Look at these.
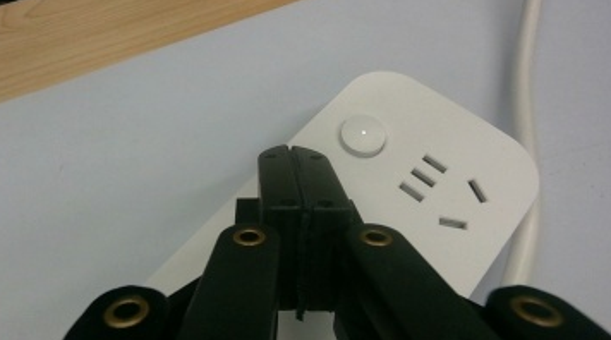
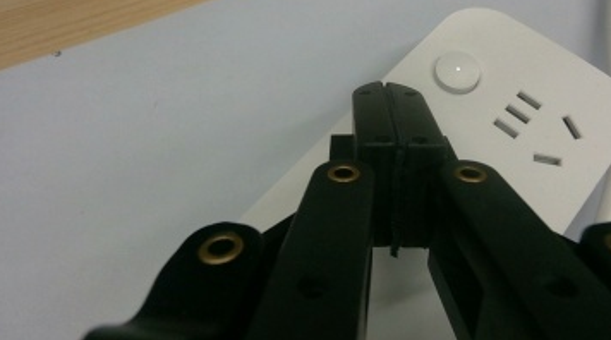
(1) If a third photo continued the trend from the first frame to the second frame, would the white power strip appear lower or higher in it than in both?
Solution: higher
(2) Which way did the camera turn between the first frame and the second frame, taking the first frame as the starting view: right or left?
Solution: left
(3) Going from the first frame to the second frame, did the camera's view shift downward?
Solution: yes
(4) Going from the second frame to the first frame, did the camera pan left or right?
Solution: right
